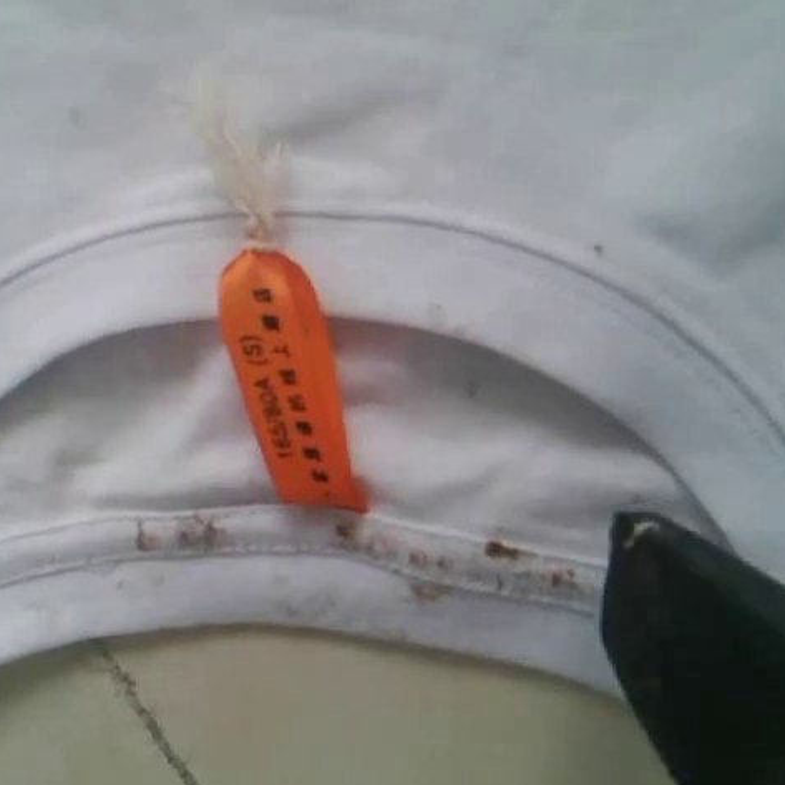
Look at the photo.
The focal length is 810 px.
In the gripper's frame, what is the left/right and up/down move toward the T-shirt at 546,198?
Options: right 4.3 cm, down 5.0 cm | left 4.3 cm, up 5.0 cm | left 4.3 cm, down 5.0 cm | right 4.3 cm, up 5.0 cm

right 4.3 cm, up 5.0 cm

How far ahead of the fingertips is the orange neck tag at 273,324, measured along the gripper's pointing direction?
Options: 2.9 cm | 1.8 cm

2.9 cm

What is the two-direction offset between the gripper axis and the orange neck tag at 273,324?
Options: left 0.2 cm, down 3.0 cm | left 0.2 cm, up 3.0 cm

left 0.2 cm, up 3.0 cm

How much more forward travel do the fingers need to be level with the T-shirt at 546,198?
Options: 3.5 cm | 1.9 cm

3.5 cm

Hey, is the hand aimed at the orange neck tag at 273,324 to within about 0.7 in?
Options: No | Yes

No

